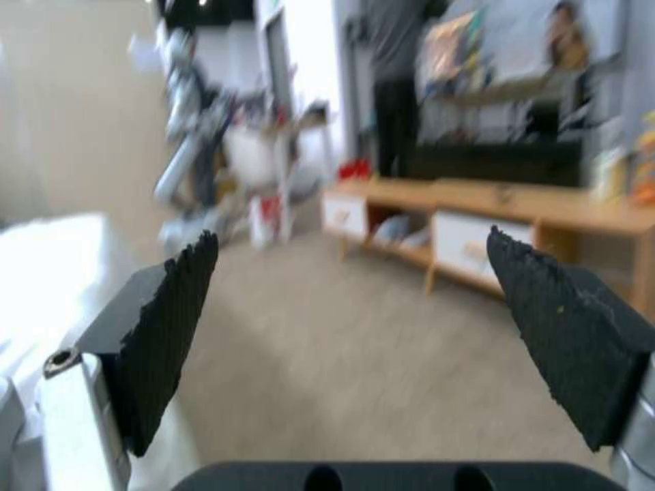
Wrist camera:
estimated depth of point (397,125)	2.404 m
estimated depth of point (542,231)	1.197 m
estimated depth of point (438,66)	2.896 m
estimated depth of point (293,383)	1.356 m
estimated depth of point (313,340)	1.628 m
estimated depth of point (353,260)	2.573 m
